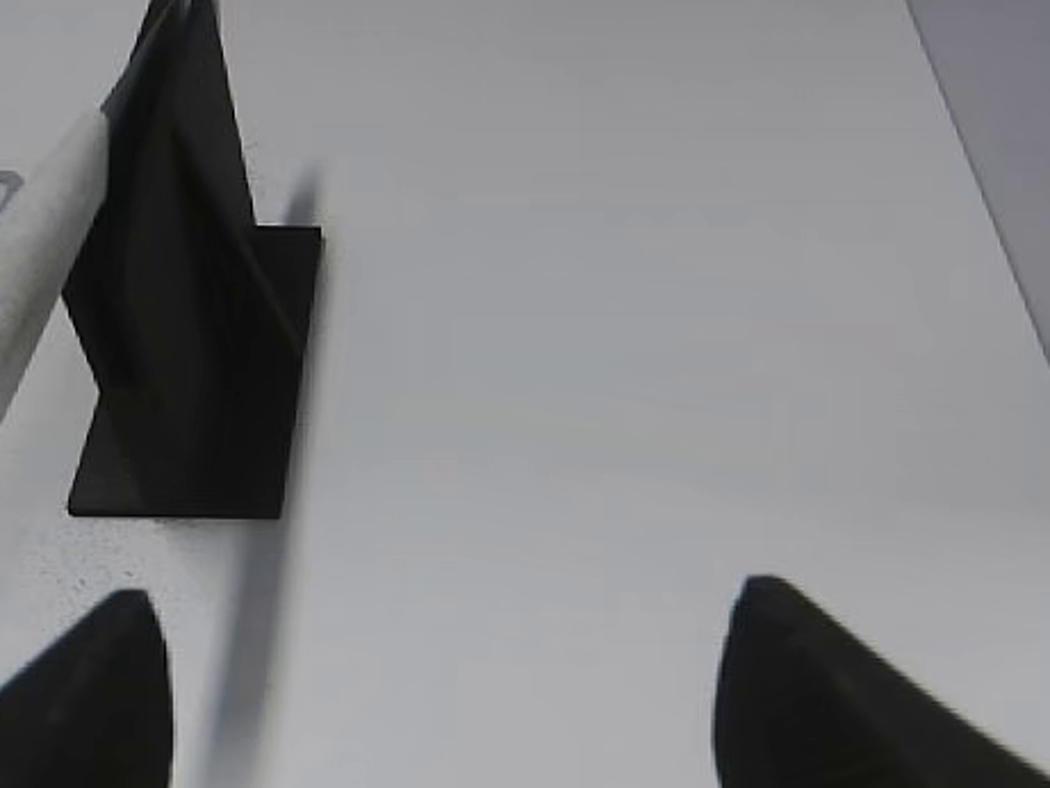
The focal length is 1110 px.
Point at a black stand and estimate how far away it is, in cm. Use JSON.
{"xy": [187, 294], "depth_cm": 38.7}
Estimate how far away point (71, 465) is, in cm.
42.7
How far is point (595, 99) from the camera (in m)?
0.563
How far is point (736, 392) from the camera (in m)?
0.447
